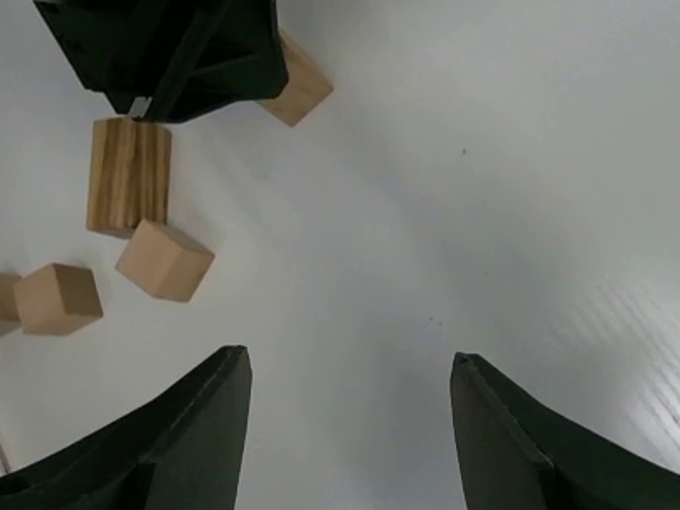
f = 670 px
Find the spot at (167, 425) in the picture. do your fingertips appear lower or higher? higher
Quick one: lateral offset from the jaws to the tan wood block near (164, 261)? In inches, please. 3.5 inches to the left
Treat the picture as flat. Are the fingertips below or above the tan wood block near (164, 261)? below
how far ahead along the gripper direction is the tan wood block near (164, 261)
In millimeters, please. roughly 135 millimeters
